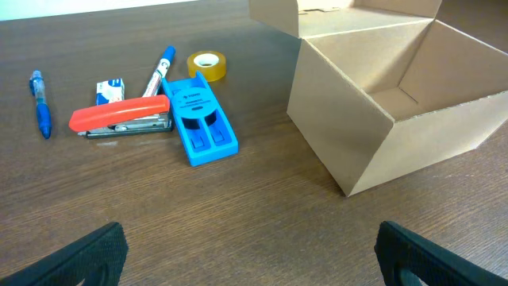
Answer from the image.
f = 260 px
Of the stapler at (132, 116) and the yellow tape roll, the one sitting further away is the yellow tape roll.
The real width of the stapler at (132, 116) is roughly 4 cm.
In this image, the depth of the marker at (36, 79) is roughly 33 cm.
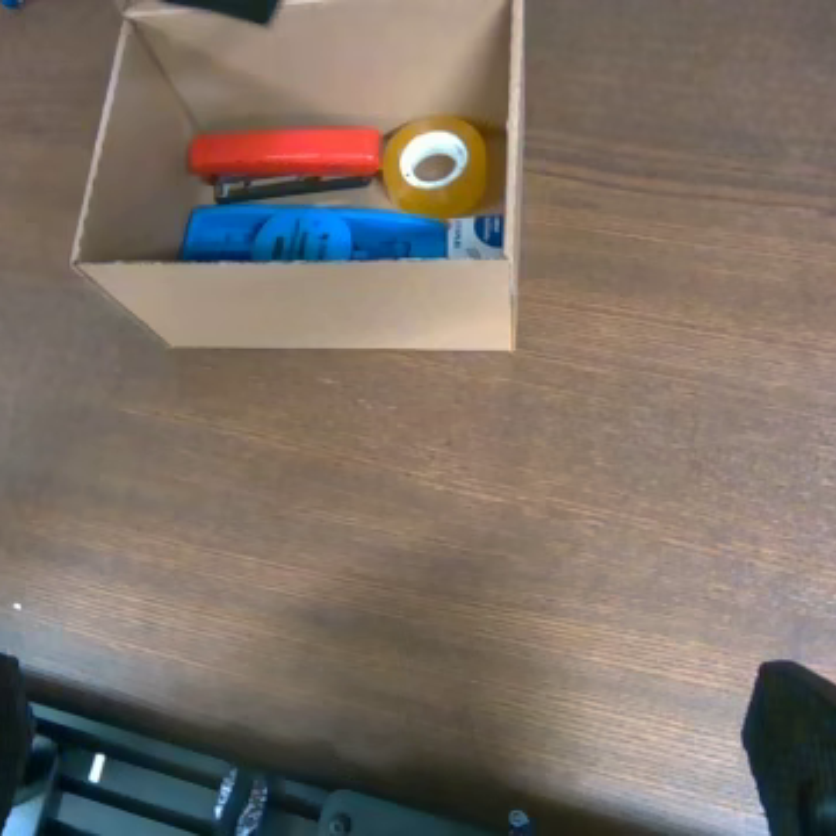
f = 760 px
The real width of the close tape roll is roughly 6 cm.
In this image, the depth of the close tape roll is roughly 40 cm.
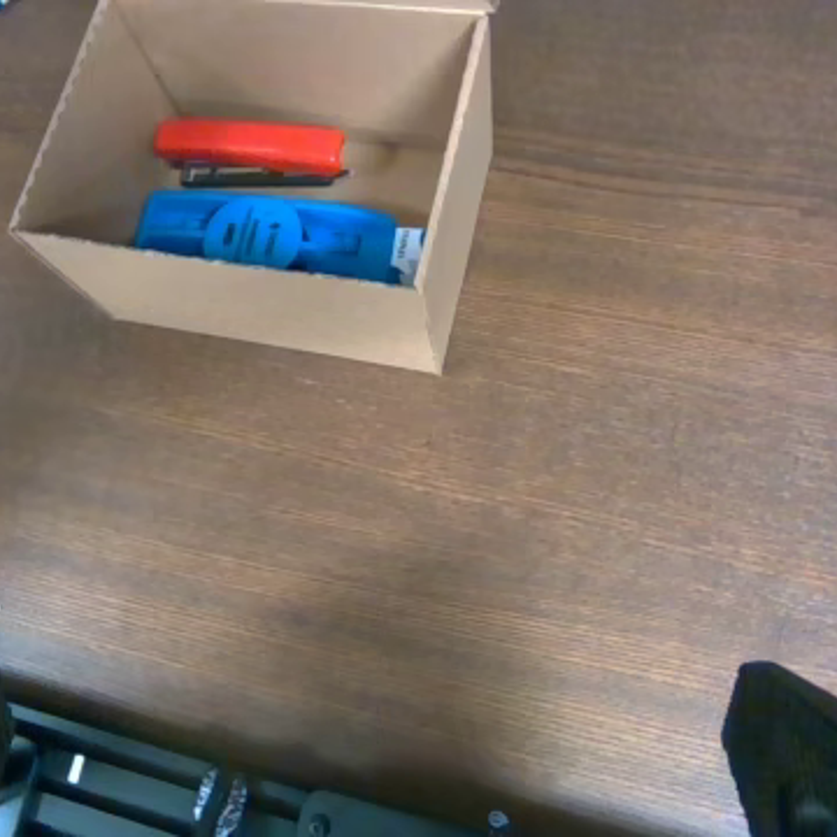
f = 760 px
In this image, the depth of the stapler at (229, 152) is roughly 40 cm.
